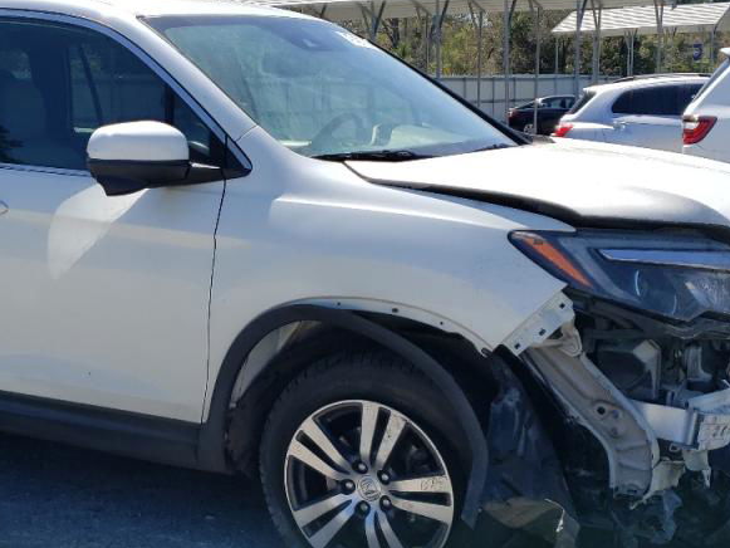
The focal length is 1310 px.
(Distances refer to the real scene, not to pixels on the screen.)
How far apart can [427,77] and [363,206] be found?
158cm

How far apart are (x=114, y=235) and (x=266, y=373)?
71 cm

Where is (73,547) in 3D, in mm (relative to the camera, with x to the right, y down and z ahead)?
(-1034, 971, 4554)

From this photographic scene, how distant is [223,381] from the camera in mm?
4292

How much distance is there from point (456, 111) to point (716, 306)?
1.79 m

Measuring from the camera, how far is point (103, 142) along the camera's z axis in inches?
161

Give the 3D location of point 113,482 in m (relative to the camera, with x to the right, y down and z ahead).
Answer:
(-1.03, 0.86, 5.30)

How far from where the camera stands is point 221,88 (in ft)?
14.7

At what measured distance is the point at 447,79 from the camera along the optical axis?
34240 millimetres

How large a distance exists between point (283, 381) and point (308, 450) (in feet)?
0.86

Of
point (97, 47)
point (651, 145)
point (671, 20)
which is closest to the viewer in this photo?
point (97, 47)

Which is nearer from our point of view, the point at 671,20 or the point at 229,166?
the point at 229,166

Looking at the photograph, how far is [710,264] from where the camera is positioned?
3.90 meters

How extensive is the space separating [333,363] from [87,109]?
1.33 metres

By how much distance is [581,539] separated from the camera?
165 inches

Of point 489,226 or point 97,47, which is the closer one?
point 489,226

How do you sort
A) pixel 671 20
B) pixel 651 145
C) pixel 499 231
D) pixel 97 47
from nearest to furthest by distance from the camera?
pixel 499 231
pixel 97 47
pixel 651 145
pixel 671 20

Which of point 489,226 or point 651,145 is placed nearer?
point 489,226

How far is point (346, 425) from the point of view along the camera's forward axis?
13.8 ft

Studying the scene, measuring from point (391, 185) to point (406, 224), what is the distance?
0.59ft

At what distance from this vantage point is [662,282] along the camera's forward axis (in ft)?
12.5

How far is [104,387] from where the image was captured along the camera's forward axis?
4511mm

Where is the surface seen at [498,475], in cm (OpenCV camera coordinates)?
(39, 59, 388)
